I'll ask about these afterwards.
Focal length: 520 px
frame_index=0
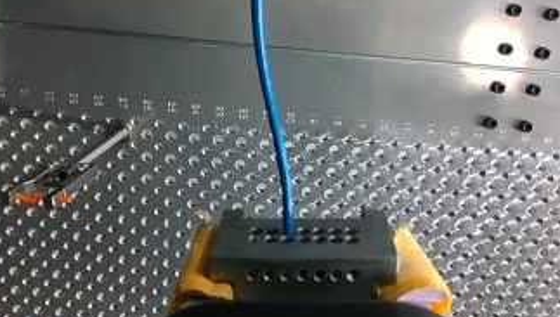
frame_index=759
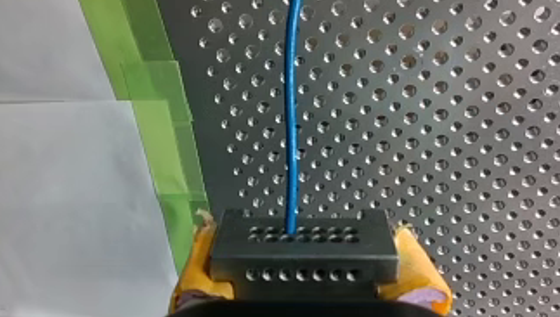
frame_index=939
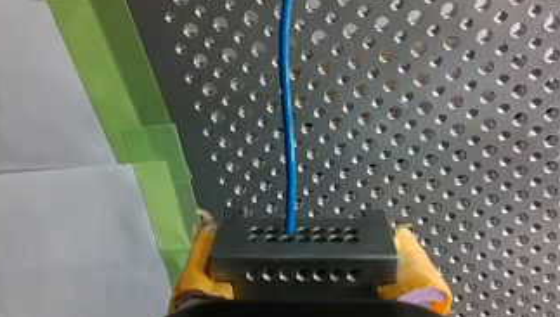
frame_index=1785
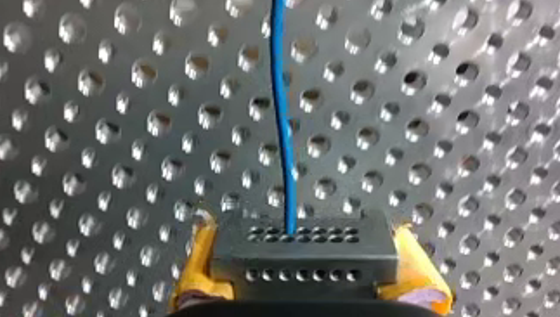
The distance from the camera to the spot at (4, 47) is 7.5 in.
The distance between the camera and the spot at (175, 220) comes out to 8.8 in.
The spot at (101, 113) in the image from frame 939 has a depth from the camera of 14.7 in.
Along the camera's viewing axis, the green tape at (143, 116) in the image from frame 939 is 14.6 in out.
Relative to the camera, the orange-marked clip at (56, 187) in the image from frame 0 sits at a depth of 12.1 in.
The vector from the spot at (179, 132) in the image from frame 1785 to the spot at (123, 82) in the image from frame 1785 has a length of 1.1 in.
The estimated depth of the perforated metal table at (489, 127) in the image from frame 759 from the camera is 14.0 in.
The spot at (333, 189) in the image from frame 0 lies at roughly 18.0 in from the camera.
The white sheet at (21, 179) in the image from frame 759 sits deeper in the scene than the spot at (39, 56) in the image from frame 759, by 2.6 in.
